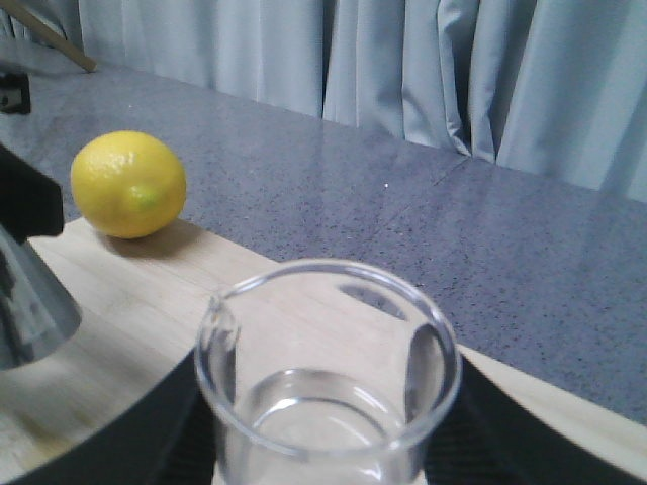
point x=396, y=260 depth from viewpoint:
359 mm
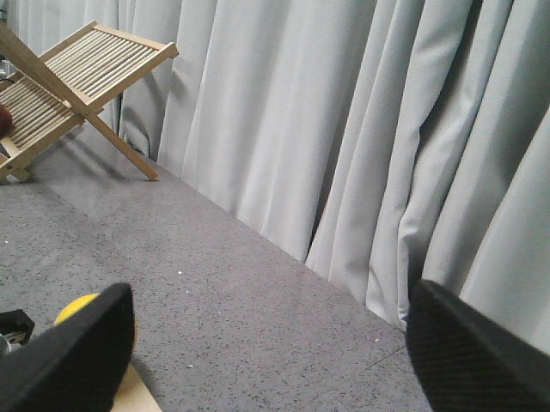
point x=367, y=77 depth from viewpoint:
542 mm
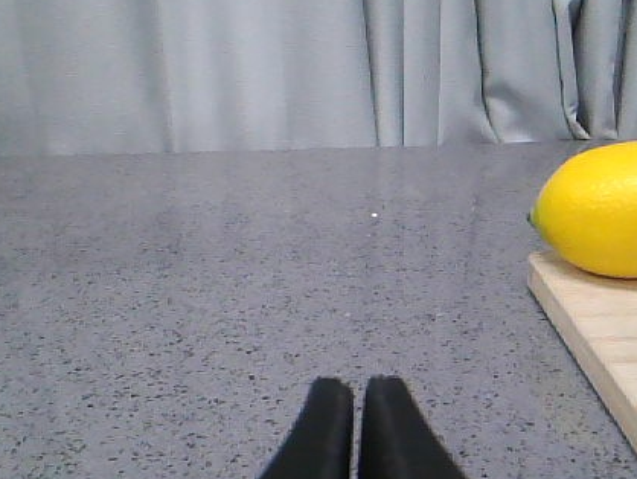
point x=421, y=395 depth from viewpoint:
313 mm
